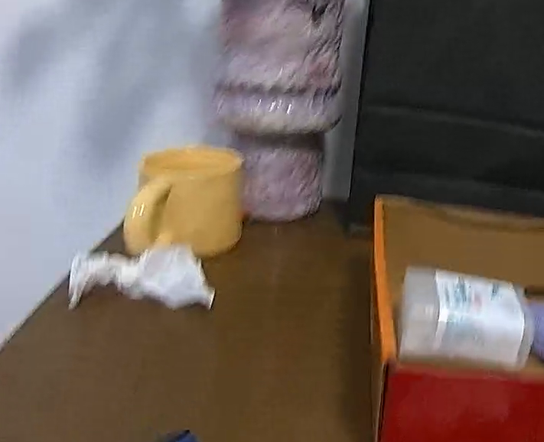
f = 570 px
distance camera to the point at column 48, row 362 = 353 mm
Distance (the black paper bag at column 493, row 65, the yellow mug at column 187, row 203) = 308 mm
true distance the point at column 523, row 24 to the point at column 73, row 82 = 536 mm
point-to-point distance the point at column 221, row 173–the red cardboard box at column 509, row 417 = 324 mm
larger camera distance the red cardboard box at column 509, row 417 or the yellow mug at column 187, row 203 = The yellow mug
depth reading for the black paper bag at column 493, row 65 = 500 mm
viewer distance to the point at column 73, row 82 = 700 mm
